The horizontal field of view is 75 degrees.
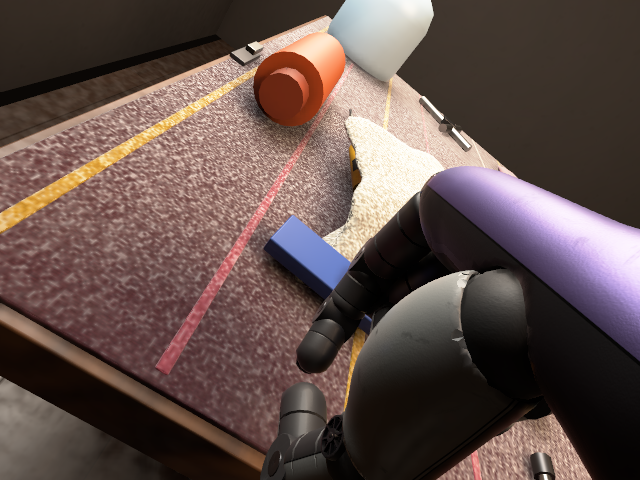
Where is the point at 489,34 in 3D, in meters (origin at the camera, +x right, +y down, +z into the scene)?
(1.040, -1.261, 2.574)

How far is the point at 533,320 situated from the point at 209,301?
9.76 inches

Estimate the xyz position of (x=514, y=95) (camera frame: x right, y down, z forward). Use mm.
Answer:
(1264, -939, 2727)

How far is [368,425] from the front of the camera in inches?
5.71

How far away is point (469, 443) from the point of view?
13.1cm

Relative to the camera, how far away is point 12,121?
4.173ft

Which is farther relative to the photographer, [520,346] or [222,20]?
[222,20]

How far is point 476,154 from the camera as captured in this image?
4.916 ft

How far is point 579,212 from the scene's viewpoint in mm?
124

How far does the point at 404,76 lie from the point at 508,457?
8.936 ft

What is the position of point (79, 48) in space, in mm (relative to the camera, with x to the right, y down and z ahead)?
(-887, -706, 1547)

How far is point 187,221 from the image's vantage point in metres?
0.358

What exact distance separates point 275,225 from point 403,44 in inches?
38.20

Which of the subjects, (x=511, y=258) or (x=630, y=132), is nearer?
(x=511, y=258)

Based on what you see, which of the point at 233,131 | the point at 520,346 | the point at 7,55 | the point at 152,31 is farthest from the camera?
the point at 152,31

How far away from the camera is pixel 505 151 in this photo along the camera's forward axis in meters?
2.919

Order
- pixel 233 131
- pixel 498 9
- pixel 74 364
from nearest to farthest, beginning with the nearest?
1. pixel 74 364
2. pixel 233 131
3. pixel 498 9

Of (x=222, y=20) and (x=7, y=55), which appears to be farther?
(x=222, y=20)

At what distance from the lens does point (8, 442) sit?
0.768 m

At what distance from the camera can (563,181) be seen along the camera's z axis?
9.707 ft

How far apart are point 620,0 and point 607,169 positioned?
1.036m

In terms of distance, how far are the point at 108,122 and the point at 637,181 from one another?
11.324ft

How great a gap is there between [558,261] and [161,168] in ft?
1.151
